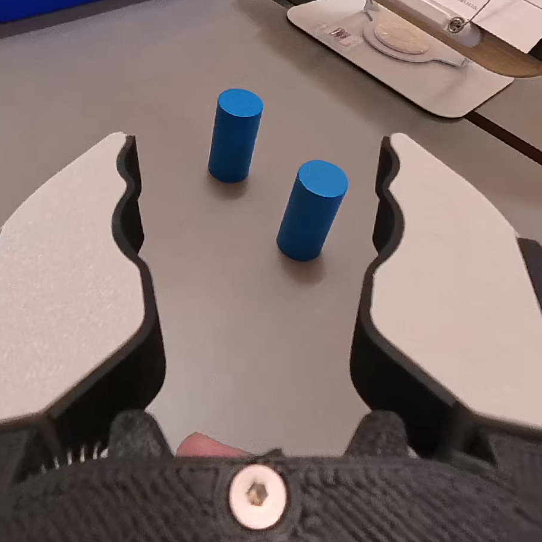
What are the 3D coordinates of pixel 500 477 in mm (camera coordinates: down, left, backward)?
(22, -26, -63)

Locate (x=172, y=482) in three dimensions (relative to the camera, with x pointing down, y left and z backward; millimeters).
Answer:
(21, 11, -57)

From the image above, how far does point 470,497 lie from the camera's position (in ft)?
0.188

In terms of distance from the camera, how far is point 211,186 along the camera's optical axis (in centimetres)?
32.8

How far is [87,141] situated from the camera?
32.7cm

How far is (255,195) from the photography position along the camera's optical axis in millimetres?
330

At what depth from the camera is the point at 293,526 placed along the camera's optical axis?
5.5cm

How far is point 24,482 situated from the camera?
0.057 metres

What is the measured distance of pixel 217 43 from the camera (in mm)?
429

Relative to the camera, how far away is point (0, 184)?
292 millimetres

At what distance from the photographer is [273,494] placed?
59mm
